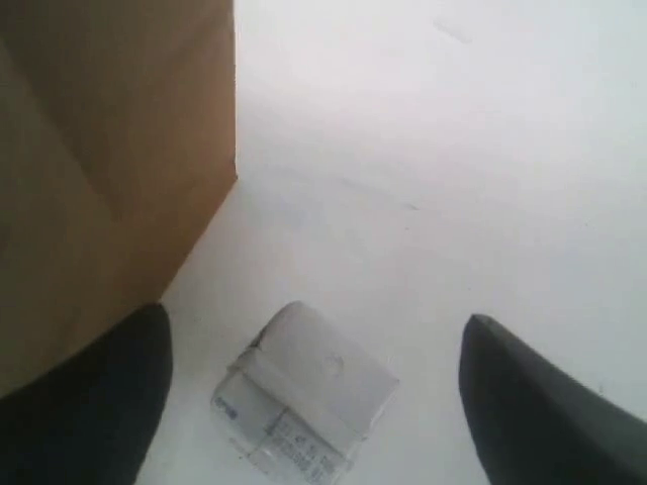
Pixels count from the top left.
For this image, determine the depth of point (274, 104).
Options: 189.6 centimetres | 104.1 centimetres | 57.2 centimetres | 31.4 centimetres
31.4 centimetres

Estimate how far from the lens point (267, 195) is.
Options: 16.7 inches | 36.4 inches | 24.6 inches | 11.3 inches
11.3 inches

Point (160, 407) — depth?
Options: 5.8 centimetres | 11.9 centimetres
11.9 centimetres

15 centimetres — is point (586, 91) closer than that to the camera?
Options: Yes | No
No

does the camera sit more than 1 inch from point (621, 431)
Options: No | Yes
Yes

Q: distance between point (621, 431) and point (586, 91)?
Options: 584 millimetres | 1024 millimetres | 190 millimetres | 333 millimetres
333 millimetres

